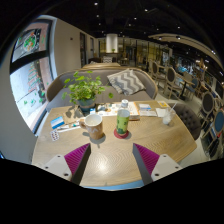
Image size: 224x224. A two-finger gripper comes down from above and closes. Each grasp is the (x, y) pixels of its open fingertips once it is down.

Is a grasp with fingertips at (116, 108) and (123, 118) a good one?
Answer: No

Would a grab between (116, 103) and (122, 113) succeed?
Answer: No

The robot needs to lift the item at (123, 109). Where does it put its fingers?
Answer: [[118, 108], [130, 106]]

